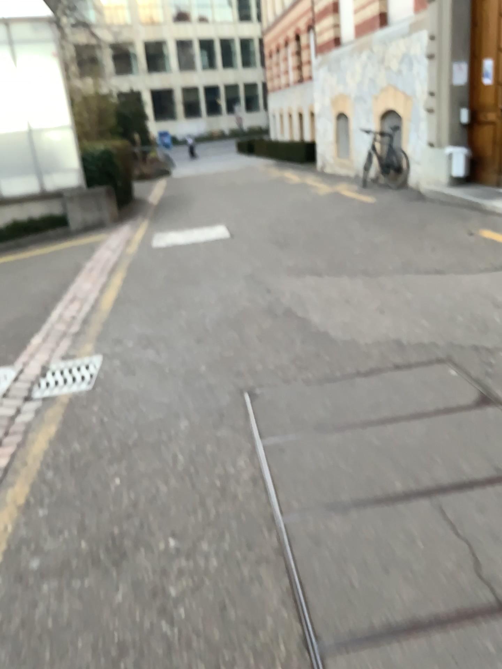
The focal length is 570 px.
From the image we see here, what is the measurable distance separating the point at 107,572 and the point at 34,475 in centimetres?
83

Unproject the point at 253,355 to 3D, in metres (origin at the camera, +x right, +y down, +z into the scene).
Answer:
(0.02, 0.18, 3.56)

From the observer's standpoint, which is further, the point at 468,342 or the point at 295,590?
the point at 468,342

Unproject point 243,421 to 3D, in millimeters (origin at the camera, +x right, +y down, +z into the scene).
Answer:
(-33, 462, 2791)

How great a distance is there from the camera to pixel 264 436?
263 cm

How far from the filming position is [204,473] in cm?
240

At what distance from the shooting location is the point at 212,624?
165cm

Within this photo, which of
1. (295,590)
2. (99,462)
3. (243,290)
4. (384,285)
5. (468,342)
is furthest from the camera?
(243,290)

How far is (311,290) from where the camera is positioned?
469 centimetres

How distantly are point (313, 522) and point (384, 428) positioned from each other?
0.71 metres

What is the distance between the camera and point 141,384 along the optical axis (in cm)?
335

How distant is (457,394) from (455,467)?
2.08 feet

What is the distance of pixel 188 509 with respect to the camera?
218cm

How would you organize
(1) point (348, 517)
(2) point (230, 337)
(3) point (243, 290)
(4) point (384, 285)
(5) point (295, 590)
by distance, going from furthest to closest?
(3) point (243, 290) > (4) point (384, 285) > (2) point (230, 337) > (1) point (348, 517) > (5) point (295, 590)

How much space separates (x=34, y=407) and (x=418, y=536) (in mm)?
2289

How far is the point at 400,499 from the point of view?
2092 millimetres

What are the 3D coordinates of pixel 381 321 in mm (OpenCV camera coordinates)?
(900, -39, 3857)

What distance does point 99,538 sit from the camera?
82.0 inches

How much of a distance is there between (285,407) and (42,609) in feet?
4.74

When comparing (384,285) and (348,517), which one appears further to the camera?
(384,285)

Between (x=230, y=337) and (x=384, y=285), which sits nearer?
(x=230, y=337)

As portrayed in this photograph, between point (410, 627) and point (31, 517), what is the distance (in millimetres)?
1490

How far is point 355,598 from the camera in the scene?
1.68 meters
